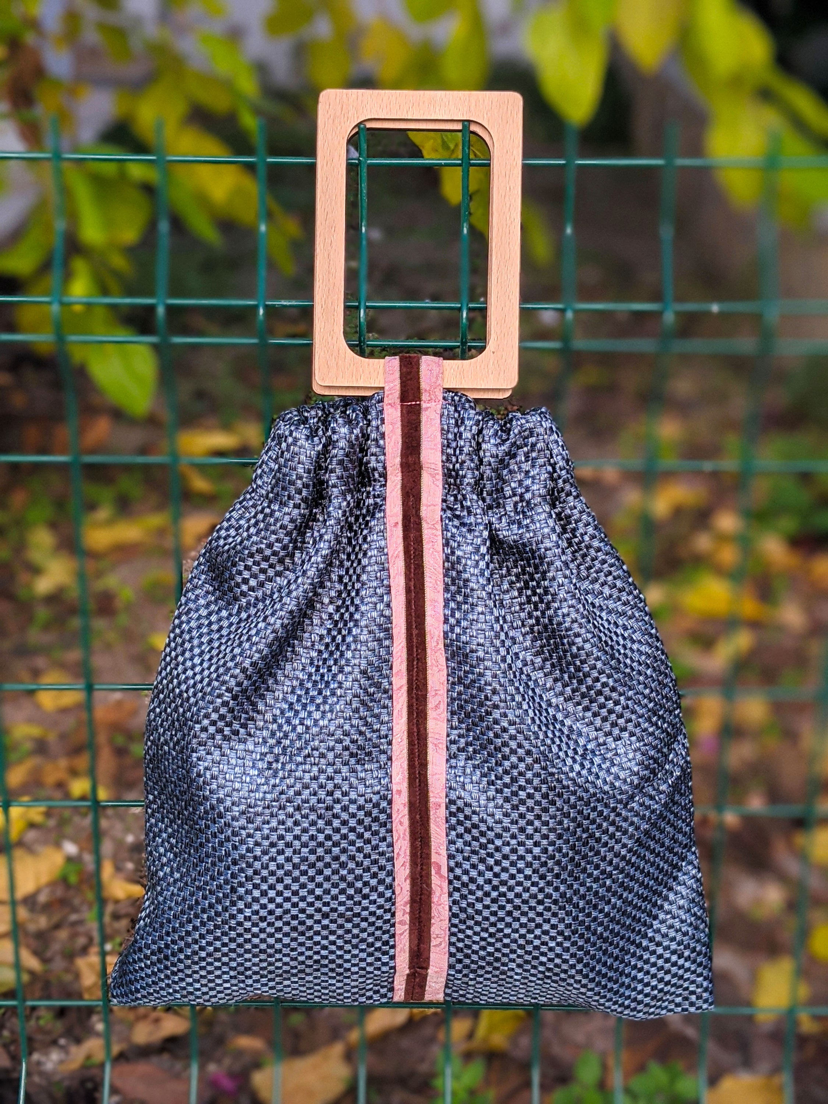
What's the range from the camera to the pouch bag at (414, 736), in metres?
0.876 m
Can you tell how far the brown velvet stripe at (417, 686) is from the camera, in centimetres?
87.4 cm
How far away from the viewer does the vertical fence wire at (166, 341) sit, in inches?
35.5 in
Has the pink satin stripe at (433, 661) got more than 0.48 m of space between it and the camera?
Yes
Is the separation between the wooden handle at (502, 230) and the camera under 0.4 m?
No
